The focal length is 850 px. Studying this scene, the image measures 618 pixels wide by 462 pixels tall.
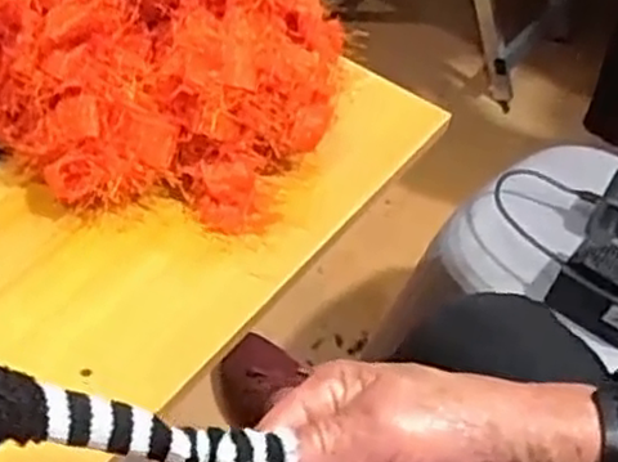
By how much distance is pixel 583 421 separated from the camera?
339 mm

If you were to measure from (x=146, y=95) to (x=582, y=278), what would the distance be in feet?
1.312

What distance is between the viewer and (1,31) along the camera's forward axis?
18.08 inches

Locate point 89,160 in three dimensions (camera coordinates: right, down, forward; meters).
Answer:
(-0.120, -0.039, 0.460)

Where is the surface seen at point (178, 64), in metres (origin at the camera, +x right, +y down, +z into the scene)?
(-0.070, -0.088, 0.456)

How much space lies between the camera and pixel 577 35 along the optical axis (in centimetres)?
142.9

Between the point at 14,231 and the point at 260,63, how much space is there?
6.49 inches

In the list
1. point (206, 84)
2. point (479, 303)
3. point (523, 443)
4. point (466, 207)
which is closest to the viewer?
point (523, 443)

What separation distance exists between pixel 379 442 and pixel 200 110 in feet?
0.705

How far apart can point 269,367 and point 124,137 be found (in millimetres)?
502

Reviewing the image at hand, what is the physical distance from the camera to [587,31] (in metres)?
1.426

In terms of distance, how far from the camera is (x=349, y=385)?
0.347 meters

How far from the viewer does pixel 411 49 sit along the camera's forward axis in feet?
4.430

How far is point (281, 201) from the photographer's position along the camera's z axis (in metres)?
0.507

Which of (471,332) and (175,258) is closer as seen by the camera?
(175,258)

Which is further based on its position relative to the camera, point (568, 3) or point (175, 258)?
point (568, 3)

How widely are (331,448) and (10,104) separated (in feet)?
0.906

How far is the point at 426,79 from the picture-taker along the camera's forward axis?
1.348 m

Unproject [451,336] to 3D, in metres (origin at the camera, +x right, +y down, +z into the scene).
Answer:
(0.091, 0.068, 0.556)

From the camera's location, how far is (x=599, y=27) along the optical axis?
1443 millimetres

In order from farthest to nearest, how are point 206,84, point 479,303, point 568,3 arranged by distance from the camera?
point 568,3 > point 479,303 > point 206,84

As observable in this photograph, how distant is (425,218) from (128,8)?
2.506ft

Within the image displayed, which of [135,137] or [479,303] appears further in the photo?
[479,303]
